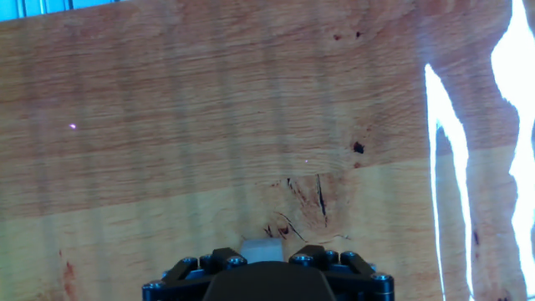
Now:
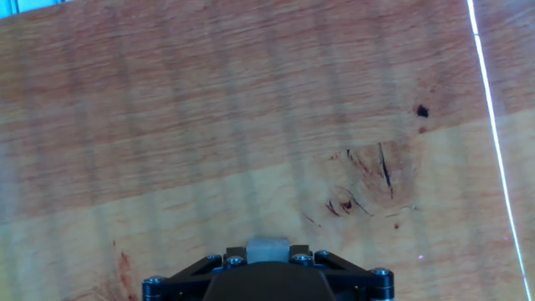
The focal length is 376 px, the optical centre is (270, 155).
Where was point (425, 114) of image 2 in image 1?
[361, 151]
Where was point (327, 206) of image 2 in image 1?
[265, 230]
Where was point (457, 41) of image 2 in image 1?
[395, 84]
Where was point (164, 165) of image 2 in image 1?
[112, 181]
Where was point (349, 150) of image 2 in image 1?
[289, 179]
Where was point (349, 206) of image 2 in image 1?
[286, 231]
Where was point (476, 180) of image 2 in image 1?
[404, 215]
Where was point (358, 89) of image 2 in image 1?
[301, 122]
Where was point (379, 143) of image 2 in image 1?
[317, 174]
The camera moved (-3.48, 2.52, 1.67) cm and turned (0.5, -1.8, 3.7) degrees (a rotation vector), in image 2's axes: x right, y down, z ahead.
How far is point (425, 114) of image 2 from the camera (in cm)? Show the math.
Same point in image 1: (361, 151)
Lens distortion: small
Without the rotation = (361, 151) rotated by (-0.5, 1.8, -3.7) degrees = (373, 148)
Shift in x = 373 - 425 = -52 px
Pixels from centre = 373 - 270 = 103 px
Depth = (focal length * move right - pixels from centre * move ahead) / shift = (376 * (-3.48) - 103 * 1.67) / (-52) = (-1308.48 - 172.01) / (-52) = -1480.49 / (-52) = 28.5 cm
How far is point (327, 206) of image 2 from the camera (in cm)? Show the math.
Same point in image 1: (265, 230)
Lens distortion: small
Without the rotation = (265, 230) rotated by (-0.5, 1.8, -3.7) degrees = (282, 233)
Shift in x = 282 - 327 = -45 px
Pixels from centre = 282 - 270 = 12 px
Depth = (focal length * move right - pixels from centre * move ahead) / shift = (376 * (-3.48) - 12 * 1.67) / (-45) = (-1308.48 - 20.04) / (-45) = -1328.52 / (-45) = 29.5 cm
